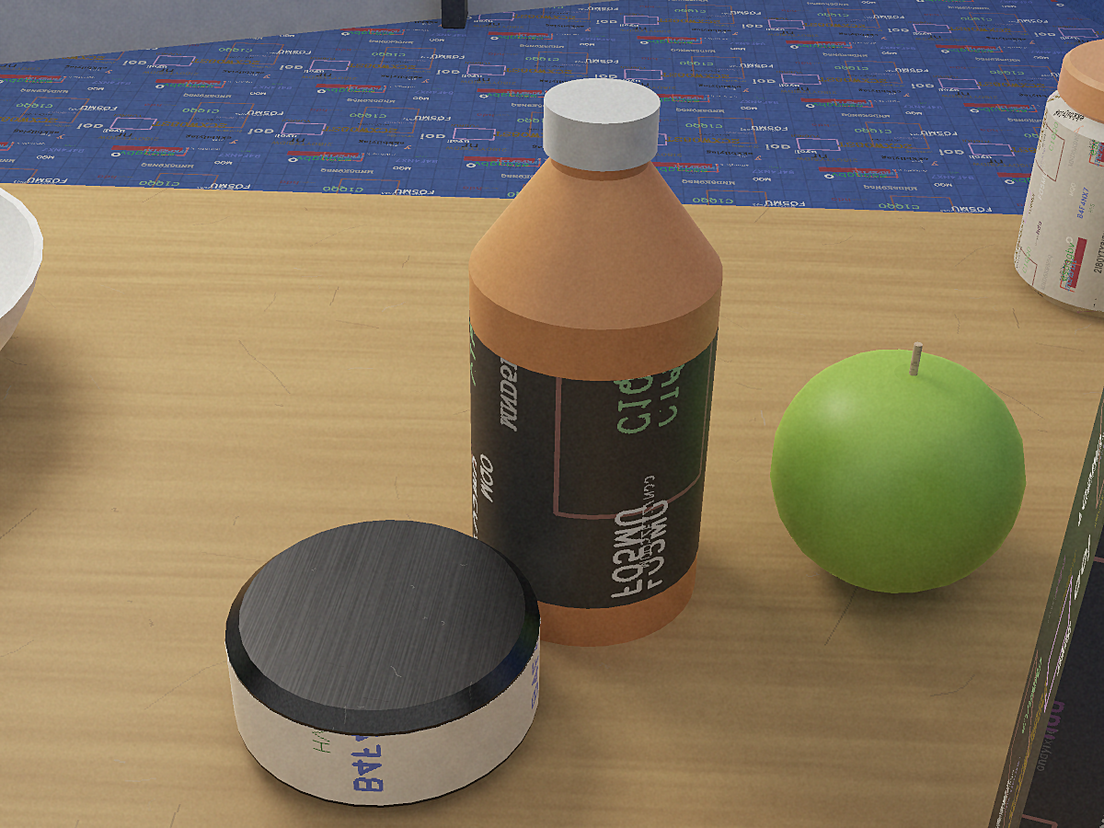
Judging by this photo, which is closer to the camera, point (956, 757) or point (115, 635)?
point (956, 757)

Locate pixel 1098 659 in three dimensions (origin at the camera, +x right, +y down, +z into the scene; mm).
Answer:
(101, 45, 283)

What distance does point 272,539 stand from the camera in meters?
0.491

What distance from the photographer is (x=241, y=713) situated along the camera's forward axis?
40.4cm

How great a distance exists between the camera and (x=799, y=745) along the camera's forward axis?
421 mm

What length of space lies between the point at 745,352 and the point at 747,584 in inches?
5.45

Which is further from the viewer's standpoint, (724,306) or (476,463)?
(724,306)

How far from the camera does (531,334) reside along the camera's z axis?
39.7 cm

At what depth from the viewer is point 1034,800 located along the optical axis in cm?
30.6

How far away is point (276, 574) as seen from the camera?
1.388ft

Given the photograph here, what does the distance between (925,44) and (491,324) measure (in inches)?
129.86

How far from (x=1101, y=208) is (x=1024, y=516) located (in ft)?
0.491

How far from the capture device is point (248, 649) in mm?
398

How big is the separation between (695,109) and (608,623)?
280.2 cm

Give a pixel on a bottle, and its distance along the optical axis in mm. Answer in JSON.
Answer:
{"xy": [594, 373], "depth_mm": 398}

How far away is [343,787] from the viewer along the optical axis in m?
0.391

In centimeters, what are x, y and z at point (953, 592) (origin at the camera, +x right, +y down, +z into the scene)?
(12.5, 5.6, 47.6)
